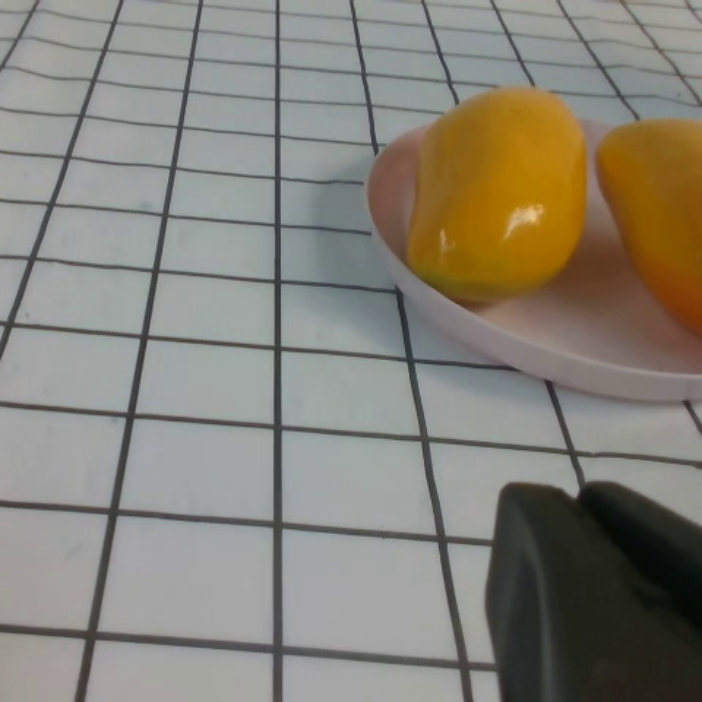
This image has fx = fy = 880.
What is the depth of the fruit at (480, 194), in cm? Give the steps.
True size ≈ 5.9 cm
Opposite edges: (416, 194), (585, 194)
Apparent size = 585 - 416 = 169 px
Distance from the camera = focal length * true size / apparent size = 880 * 5.9 / 169 = 30.7 cm
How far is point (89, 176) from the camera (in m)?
0.404
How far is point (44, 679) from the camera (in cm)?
22.5
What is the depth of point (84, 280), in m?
0.347
